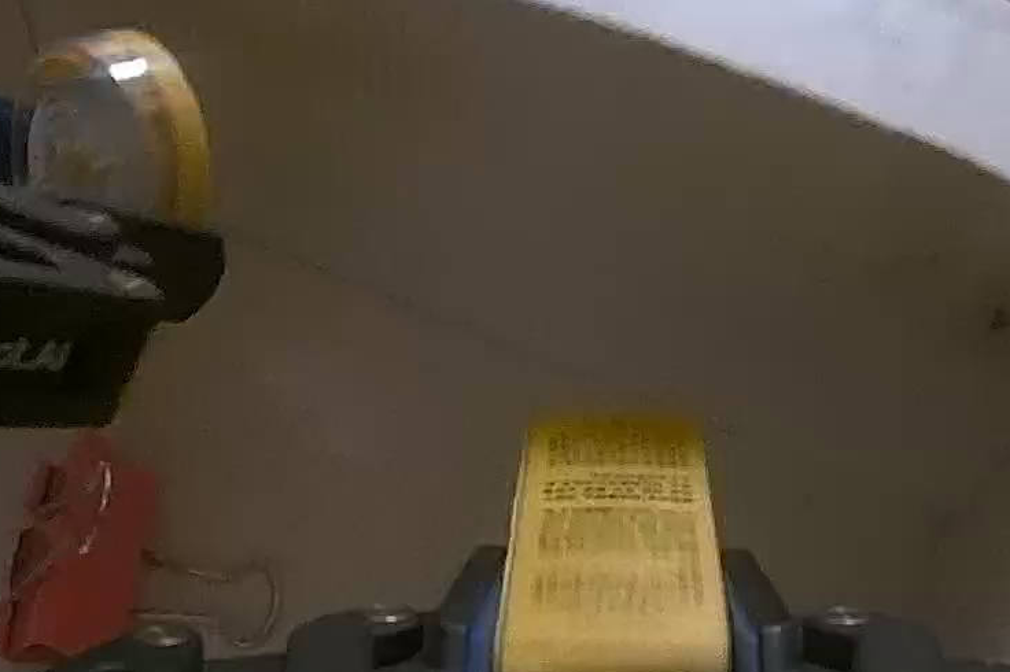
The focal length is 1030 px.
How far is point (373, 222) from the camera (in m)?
0.247
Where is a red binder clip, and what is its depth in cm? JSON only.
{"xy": [70, 550], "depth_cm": 20.2}
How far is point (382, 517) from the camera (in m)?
0.236
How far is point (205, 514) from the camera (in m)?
0.231
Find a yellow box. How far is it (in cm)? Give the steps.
Location: (611, 604)
Opposite edges: (498, 620), (731, 615)
Size in pixels = sqrt((731 - 498)**2 + (620 - 615)**2) = 233 px
True size ~ 2.7 cm
Depth = focal length * true size / size in pixels = 1030 * 2.7 / 233 = 11.9 cm
